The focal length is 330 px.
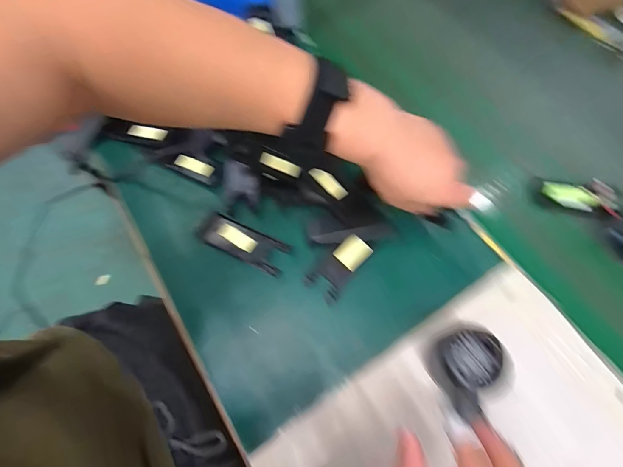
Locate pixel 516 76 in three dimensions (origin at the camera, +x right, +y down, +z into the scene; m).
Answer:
(0.384, -0.294, 0.614)

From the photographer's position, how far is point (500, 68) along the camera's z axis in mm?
607

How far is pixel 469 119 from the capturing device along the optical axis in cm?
67.9

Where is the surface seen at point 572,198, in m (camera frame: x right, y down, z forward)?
(0.325, -0.044, 0.409)

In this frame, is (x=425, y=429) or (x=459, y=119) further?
(x=459, y=119)

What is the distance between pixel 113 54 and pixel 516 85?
2.286ft

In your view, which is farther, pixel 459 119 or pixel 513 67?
pixel 459 119

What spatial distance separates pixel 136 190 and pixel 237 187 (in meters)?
0.129

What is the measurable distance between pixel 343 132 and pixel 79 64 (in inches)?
6.03

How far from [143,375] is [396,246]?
0.952 ft

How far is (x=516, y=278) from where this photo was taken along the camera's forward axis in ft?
1.184

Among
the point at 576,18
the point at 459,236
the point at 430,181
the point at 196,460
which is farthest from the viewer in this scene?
the point at 576,18

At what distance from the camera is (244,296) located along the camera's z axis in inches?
14.81

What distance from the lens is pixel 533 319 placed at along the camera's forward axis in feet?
1.147

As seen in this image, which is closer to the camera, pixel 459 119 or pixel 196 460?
pixel 196 460

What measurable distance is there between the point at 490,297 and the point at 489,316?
0.066 ft

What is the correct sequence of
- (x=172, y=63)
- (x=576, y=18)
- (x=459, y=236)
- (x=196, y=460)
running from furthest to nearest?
1. (x=576, y=18)
2. (x=459, y=236)
3. (x=196, y=460)
4. (x=172, y=63)

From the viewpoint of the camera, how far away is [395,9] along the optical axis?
0.503 m

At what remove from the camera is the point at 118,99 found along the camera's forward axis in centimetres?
19.2

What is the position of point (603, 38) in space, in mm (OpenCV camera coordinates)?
(493, -329, 553)

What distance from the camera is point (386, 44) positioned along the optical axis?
0.548 meters

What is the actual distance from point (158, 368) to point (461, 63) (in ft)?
2.205

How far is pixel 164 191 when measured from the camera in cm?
39.9
